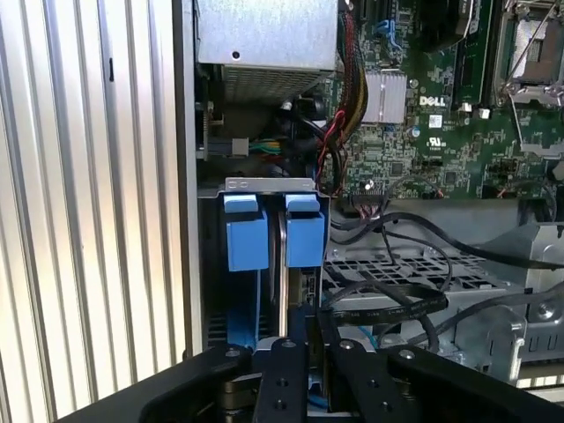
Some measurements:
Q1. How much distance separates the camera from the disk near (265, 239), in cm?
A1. 17.9

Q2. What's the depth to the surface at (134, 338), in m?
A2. 0.340

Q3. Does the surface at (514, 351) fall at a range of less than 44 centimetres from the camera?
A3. yes

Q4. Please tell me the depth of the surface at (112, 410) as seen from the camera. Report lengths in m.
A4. 0.073

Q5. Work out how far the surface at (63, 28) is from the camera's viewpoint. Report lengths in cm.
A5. 28.0

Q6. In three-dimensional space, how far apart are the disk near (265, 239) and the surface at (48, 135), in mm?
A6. 234

